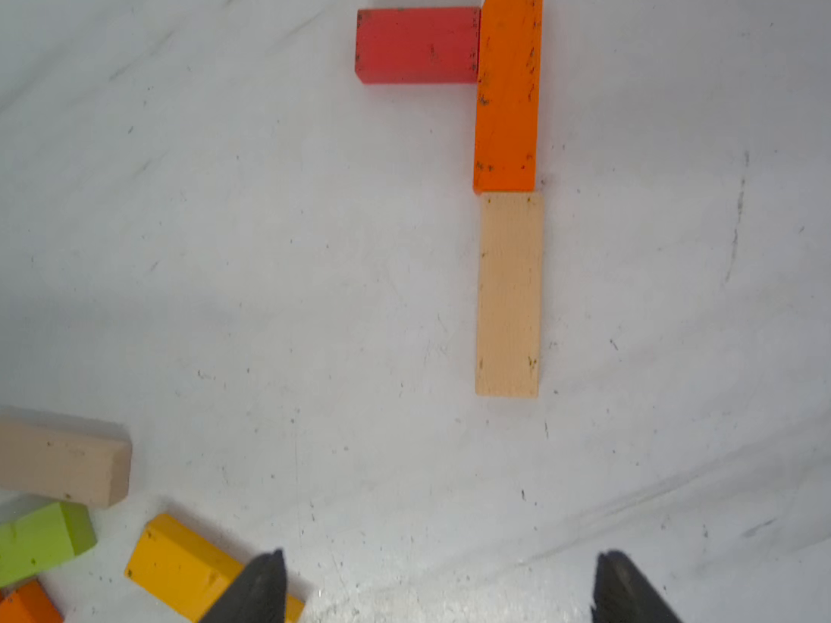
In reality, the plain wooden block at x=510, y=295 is 0.030 metres wide.
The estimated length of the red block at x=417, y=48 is 0.060 metres.
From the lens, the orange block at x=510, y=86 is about 0.240 metres away.
